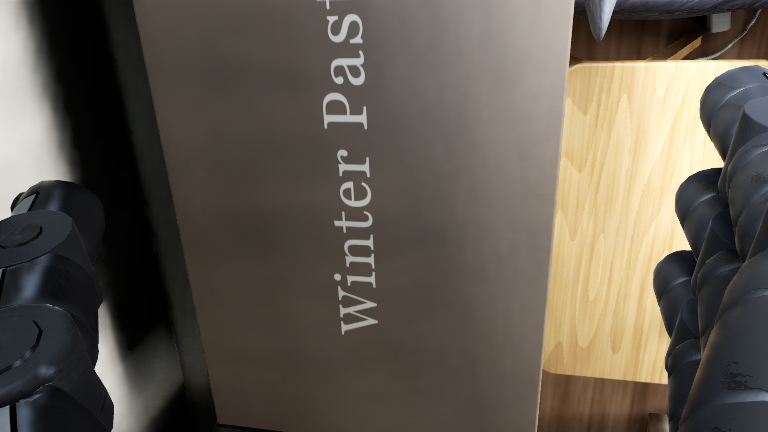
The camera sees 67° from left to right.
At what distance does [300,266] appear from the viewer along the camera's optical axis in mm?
188

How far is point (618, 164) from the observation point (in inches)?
27.96

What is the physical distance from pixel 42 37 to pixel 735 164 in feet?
0.65

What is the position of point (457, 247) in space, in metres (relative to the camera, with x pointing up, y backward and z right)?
(-0.009, -0.174, 0.022)

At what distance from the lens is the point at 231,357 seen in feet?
0.69

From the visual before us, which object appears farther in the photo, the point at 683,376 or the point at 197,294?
the point at 197,294

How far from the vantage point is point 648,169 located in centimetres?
70.5

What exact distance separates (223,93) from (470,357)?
11.3cm

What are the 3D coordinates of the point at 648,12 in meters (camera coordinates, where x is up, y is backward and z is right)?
(0.273, -0.777, 0.355)

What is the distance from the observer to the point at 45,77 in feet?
0.62

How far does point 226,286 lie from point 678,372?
0.457 feet

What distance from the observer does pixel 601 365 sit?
2.723 feet

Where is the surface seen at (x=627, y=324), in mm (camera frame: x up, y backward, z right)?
(-149, -795, 334)

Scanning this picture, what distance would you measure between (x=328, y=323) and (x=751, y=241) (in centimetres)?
13.8

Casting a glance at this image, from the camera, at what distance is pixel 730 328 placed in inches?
2.39

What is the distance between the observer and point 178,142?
0.18m

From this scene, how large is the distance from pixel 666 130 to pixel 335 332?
2.019 feet

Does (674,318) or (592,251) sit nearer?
(674,318)

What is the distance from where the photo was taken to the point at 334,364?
0.20m

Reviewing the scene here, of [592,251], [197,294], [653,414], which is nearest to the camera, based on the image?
[197,294]

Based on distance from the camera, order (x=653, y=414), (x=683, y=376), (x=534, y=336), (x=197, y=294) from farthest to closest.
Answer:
(x=653, y=414)
(x=197, y=294)
(x=534, y=336)
(x=683, y=376)

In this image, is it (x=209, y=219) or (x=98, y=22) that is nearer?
(x=209, y=219)

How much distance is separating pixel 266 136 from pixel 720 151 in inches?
4.61
